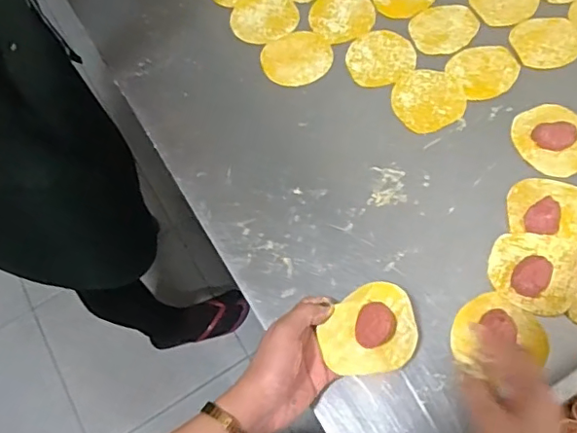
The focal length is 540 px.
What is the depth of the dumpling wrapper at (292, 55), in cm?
64.4
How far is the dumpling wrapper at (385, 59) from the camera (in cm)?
64.0
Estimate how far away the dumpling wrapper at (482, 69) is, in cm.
62.5
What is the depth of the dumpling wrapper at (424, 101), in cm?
61.2
